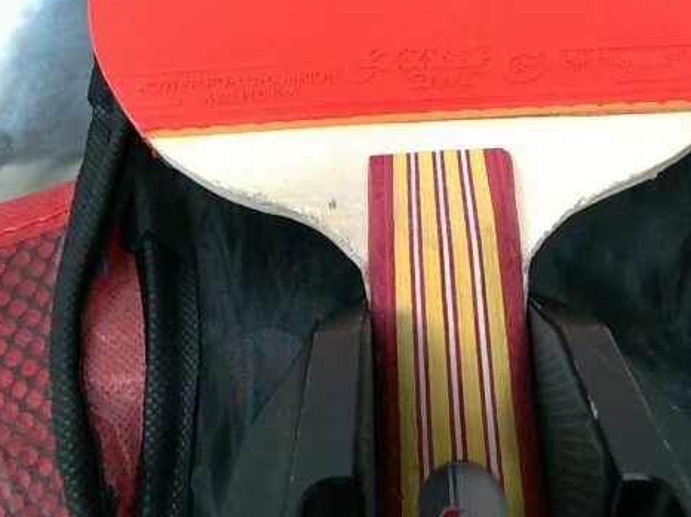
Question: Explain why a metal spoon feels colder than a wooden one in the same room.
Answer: Metal conducts heat away from your hand faster than wood does.

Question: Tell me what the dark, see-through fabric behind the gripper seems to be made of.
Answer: It seems to be made of a fine black mesh.

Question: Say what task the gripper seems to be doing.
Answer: Handling a table tennis paddle at a bag

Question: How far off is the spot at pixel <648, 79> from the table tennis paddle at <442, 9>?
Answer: 0.039 m

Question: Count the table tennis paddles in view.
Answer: One paddle

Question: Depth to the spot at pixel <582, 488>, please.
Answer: 0.063 m

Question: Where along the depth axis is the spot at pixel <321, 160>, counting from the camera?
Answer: 0.103 m

